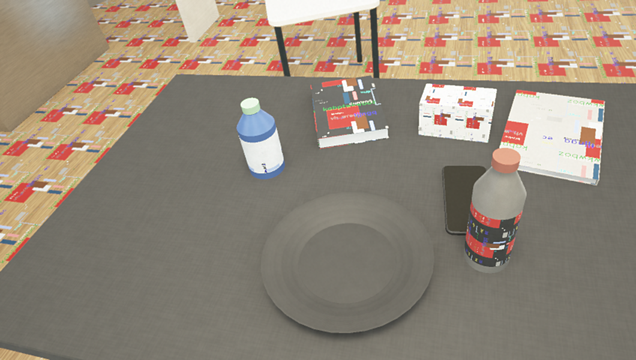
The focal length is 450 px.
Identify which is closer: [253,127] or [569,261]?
[569,261]

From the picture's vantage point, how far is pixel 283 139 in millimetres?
897

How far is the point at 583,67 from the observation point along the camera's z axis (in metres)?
1.999

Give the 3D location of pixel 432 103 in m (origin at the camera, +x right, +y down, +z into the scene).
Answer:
(0.204, -0.136, 0.794)

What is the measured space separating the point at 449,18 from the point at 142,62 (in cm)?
180.2

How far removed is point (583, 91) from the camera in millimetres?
880

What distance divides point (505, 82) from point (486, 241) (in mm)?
495

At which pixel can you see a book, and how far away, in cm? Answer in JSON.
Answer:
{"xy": [348, 112], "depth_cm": 89.0}

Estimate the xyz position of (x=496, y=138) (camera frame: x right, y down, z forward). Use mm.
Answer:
(327, -76, 814)

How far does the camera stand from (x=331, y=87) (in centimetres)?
96.7

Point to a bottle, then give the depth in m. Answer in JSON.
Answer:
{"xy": [495, 213], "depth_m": 0.533}

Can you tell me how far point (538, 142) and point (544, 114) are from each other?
85mm

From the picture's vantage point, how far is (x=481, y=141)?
2.659 ft

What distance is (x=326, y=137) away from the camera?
842 millimetres

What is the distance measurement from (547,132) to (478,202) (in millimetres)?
344

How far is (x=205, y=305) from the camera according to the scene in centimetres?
63.6

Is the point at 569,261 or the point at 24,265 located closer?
the point at 569,261

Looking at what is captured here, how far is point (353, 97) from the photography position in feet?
3.041

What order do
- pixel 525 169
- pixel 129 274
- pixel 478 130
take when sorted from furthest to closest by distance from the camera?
pixel 478 130 → pixel 525 169 → pixel 129 274
